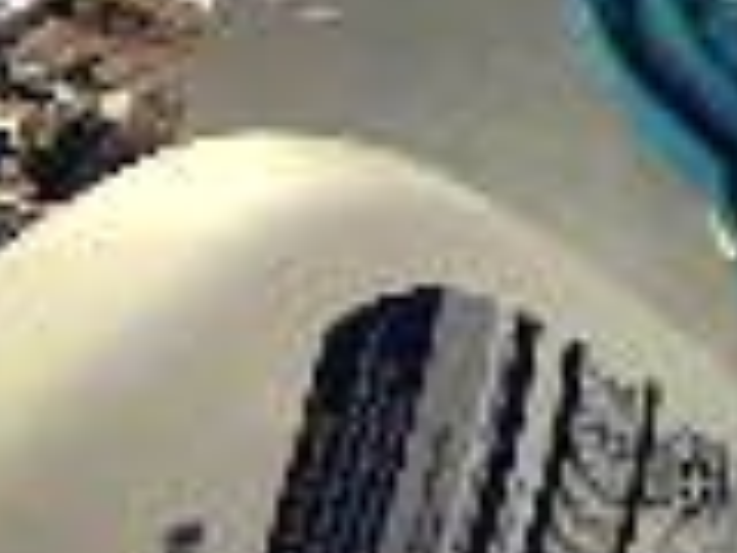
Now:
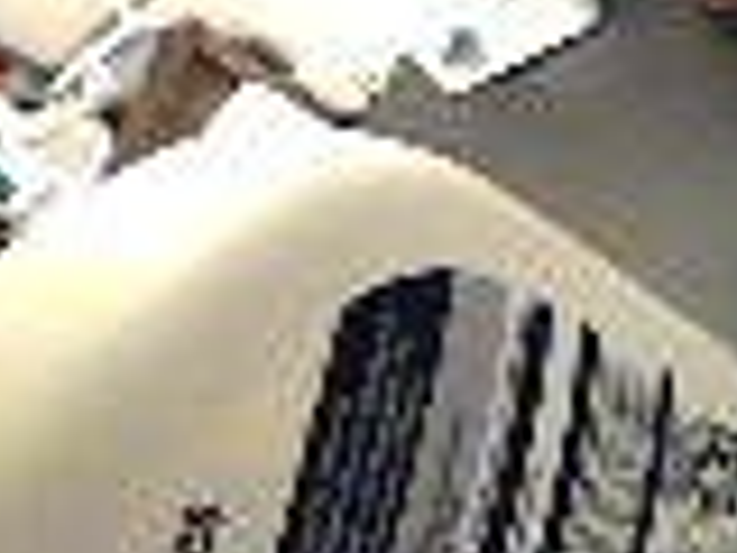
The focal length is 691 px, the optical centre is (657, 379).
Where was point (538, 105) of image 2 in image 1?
out of view
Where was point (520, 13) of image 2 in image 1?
out of view
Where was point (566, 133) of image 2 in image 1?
out of view
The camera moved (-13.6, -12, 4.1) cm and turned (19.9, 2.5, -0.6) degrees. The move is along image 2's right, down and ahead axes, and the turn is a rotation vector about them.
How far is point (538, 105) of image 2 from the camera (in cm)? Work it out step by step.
In image 1: out of view, so can't triangulate
Depth by eye ≈ 57.9 cm
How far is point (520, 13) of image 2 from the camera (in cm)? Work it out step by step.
In image 1: out of view, so can't triangulate
Depth by eye ≈ 54.9 cm
